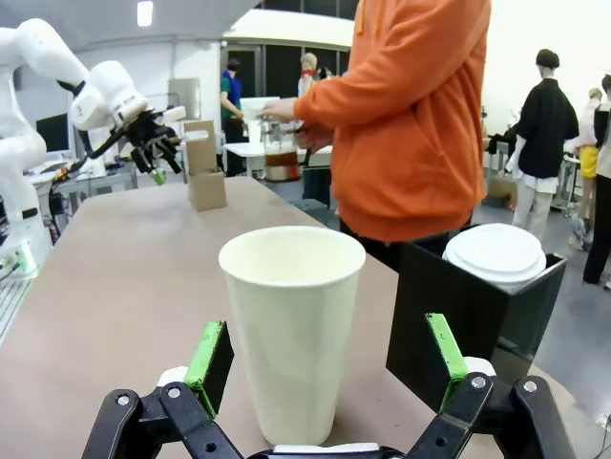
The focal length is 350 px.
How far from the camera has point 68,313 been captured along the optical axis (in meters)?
0.414

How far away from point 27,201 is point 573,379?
2232 mm

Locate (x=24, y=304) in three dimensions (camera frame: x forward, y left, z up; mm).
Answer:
(422, 452, -108)

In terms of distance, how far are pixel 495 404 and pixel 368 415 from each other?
8.84 inches

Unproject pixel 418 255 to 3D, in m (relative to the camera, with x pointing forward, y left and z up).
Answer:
(0.271, -0.091, -0.015)

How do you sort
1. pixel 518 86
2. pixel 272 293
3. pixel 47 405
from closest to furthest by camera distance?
pixel 272 293 → pixel 47 405 → pixel 518 86

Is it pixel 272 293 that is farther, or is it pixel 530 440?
pixel 272 293

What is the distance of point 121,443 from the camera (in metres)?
0.071

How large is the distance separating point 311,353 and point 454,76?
57.7 cm

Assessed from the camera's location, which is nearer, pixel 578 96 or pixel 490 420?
pixel 490 420

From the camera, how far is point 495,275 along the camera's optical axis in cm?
23.2

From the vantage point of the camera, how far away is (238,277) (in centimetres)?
18.1

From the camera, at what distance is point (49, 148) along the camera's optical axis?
8.503 feet

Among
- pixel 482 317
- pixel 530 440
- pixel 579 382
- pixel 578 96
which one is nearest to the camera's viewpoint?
pixel 530 440

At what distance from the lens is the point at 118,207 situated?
0.915 meters

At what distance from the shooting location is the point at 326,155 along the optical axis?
2108mm

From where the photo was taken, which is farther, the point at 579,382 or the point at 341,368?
the point at 579,382

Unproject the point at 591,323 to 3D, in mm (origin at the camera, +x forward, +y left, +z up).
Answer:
(1542, -1725, -519)

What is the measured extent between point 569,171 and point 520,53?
82.32 inches

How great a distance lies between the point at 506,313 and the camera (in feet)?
0.665

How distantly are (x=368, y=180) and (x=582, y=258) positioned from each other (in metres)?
2.932

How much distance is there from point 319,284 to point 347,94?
48.8cm

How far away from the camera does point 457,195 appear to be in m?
0.609
